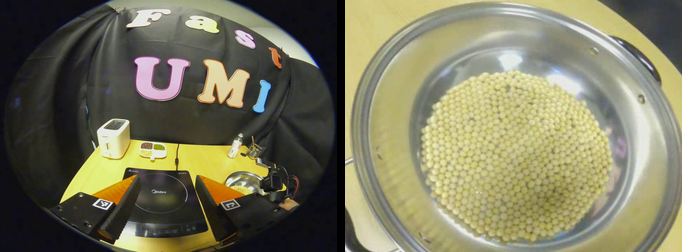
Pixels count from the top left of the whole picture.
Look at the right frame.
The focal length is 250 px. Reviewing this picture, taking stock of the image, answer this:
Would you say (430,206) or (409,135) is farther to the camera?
(409,135)

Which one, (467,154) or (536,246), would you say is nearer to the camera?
(536,246)

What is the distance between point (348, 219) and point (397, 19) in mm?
334

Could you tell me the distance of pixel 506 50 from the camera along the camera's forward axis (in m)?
0.263

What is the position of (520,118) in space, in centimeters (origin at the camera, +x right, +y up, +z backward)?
(0.8, 0.8, -24.6)

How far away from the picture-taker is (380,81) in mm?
163

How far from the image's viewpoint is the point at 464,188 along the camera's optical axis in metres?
0.200

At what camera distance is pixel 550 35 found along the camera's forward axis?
0.818 feet

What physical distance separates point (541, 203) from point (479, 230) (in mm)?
61

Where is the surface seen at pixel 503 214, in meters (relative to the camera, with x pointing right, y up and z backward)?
(-0.004, -0.083, -0.194)

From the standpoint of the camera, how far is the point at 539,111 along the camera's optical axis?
25.5 centimetres

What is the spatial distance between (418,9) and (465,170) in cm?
31.3

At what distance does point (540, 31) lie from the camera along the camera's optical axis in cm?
24.7

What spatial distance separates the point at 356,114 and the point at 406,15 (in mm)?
274

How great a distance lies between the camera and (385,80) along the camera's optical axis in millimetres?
169

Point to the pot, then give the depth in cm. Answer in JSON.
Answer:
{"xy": [519, 152], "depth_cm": 22.6}

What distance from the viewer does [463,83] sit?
25.5 cm

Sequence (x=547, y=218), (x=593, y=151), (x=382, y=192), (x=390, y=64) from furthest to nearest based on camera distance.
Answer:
(x=593, y=151) → (x=547, y=218) → (x=390, y=64) → (x=382, y=192)
